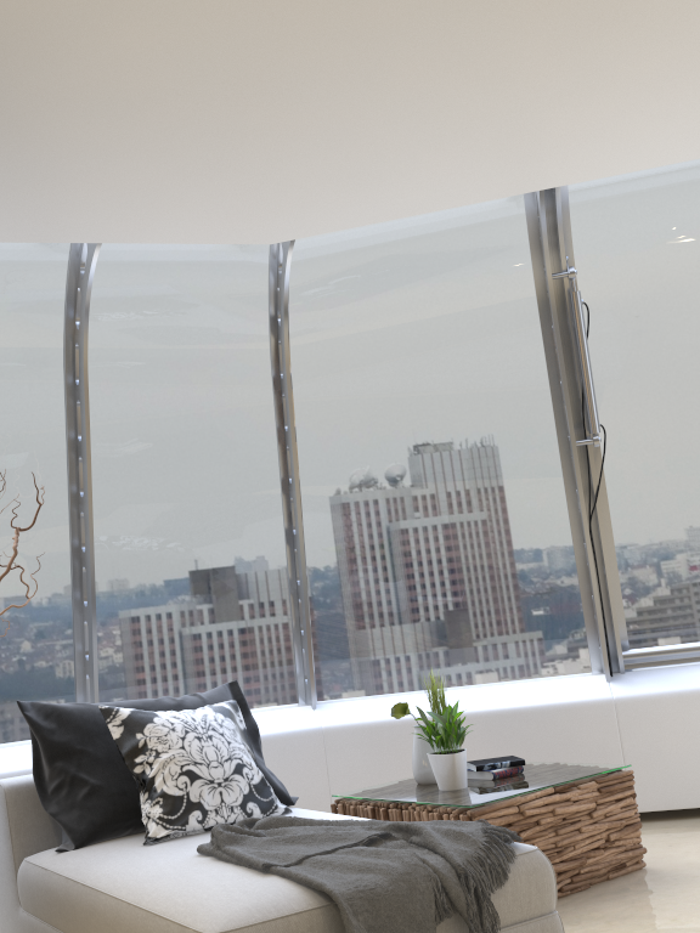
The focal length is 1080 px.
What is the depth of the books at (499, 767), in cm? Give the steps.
Opposite edges: (467, 772), (524, 765)
Physical span: about 25.6 cm
Span in pixels = sqrt((524 - 467)^2 + (772 - 765)^2) = 57 px
Distance = focal length * physical span / span in pixels = 1080 * 25.6 / 57 = 485.1 cm
